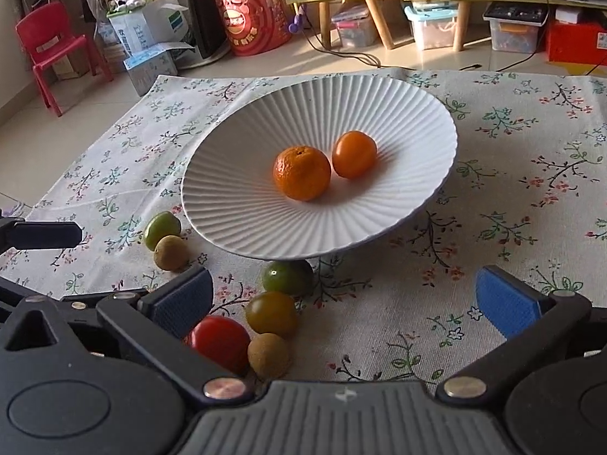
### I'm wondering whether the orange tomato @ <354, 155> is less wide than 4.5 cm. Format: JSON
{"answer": true}

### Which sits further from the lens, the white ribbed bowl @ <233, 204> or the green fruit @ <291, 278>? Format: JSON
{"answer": "white ribbed bowl"}

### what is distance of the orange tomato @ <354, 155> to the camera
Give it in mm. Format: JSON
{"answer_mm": 301}

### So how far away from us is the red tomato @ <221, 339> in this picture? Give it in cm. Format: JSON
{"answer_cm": 20.6}

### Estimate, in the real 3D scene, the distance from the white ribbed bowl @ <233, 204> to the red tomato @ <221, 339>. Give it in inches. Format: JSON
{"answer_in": 4.3}

